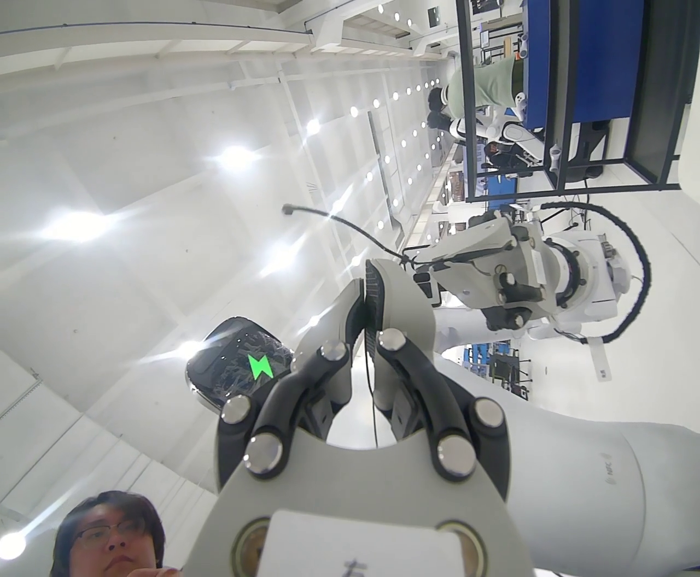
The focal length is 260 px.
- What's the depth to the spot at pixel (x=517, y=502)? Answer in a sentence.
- The spot at pixel (x=517, y=502) is at a depth of 1.0 ft.
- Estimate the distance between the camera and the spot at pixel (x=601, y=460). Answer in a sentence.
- In this image, the depth of the spot at pixel (x=601, y=460) is roughly 1.0 ft.
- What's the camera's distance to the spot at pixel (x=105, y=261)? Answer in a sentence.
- The distance from the camera to the spot at pixel (x=105, y=261) is 8.8 ft.
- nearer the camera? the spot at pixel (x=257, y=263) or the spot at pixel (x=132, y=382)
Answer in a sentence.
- Of the spot at pixel (x=257, y=263) and the spot at pixel (x=132, y=382), the one in front from the camera's view is the spot at pixel (x=132, y=382).
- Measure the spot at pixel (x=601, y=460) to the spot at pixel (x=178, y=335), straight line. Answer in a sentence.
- The vector from the spot at pixel (x=601, y=460) to the spot at pixel (x=178, y=335) has a length of 12.9 ft.
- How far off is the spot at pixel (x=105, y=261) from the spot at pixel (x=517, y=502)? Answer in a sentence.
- The Euclidean distance from the spot at pixel (x=517, y=502) to the spot at pixel (x=105, y=261) measures 12.6 ft.
